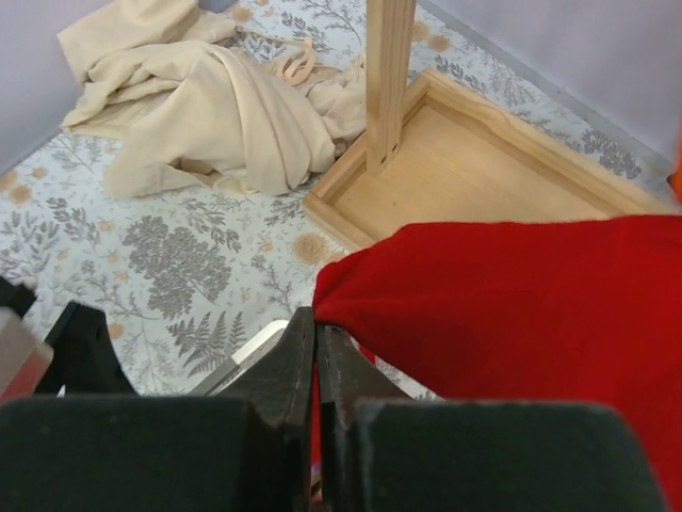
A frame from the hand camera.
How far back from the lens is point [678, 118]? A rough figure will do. Roughly 54 centimeters from the viewpoint.
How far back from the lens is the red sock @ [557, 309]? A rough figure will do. Roughly 18 centimeters from the viewpoint.
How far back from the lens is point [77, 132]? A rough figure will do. Roughly 62 centimeters from the viewpoint.
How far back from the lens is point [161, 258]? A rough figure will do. Roughly 56 centimeters from the viewpoint.
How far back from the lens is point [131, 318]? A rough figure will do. Roughly 53 centimeters from the viewpoint.
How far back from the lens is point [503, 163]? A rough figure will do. Roughly 57 centimeters from the viewpoint.
